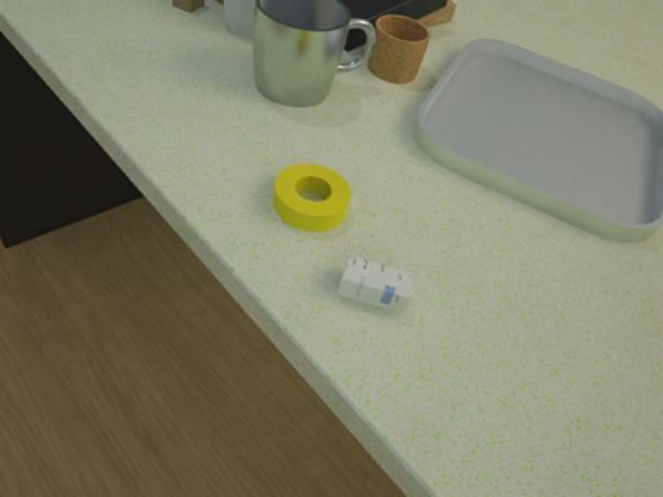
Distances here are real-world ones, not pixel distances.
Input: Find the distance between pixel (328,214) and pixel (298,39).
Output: 18.2 cm.
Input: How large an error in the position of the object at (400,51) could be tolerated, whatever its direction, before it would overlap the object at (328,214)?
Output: 20.9 cm.
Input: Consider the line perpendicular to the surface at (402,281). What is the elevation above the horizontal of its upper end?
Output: 90 deg.
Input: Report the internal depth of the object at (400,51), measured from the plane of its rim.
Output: 5.0 cm.
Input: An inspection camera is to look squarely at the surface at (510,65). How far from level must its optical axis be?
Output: 88 deg.
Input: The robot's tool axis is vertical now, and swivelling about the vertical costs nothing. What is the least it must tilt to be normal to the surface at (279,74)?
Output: 85 deg.
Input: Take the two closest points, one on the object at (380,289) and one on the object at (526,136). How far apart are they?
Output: 17.1 cm.
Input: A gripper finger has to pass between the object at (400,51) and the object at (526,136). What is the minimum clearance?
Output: 2.9 cm.
